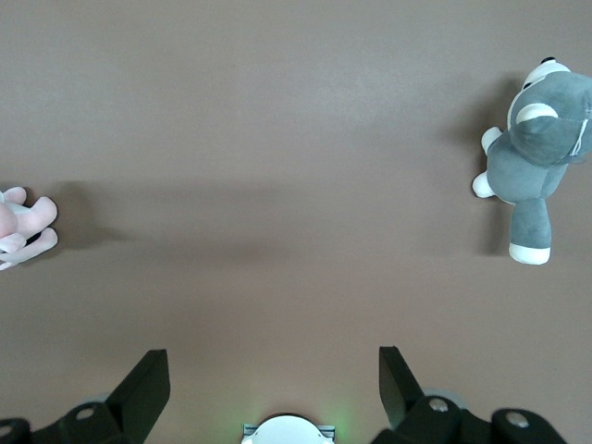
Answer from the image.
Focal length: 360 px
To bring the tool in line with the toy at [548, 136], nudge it right.
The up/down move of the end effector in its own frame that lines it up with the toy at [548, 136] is five inches up.
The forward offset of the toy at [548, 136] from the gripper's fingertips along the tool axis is eleven inches.
